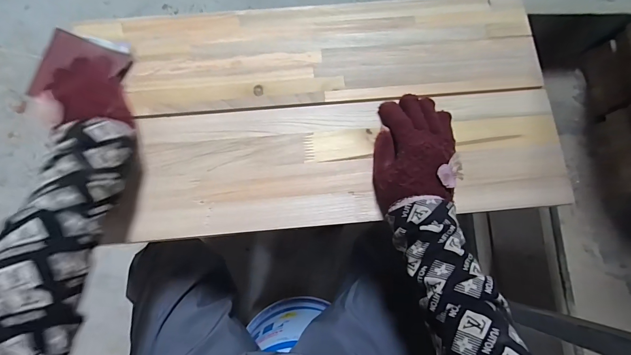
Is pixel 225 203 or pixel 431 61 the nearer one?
pixel 225 203

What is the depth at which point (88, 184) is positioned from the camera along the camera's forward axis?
12.05 inches

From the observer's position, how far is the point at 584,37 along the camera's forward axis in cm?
64.5

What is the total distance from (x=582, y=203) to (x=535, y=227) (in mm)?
206

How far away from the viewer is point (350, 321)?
423mm

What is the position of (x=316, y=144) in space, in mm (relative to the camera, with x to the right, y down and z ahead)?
(1, -43, 409)

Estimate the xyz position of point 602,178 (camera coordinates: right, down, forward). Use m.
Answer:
(0.590, 0.003, 0.648)

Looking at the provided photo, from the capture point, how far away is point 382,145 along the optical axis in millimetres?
390

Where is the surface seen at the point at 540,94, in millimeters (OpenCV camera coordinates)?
(302, -112, 424)

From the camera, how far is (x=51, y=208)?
27.9 centimetres

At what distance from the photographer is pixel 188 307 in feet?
1.533

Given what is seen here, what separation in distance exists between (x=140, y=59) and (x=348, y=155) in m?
0.307

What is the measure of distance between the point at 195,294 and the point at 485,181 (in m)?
0.452

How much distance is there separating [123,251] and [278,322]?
492 mm

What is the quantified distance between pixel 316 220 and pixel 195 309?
0.791 ft

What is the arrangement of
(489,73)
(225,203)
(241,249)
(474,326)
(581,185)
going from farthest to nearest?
1. (241,249)
2. (581,185)
3. (489,73)
4. (225,203)
5. (474,326)

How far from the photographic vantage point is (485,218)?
666 mm

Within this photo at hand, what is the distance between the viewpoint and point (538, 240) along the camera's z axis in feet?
1.736

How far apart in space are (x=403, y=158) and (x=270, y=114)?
179mm

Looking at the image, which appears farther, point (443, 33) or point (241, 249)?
point (241, 249)

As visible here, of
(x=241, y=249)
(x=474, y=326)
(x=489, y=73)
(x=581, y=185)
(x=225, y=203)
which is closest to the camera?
(x=474, y=326)

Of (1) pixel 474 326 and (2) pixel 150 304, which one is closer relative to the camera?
(1) pixel 474 326

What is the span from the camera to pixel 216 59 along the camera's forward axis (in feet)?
1.419
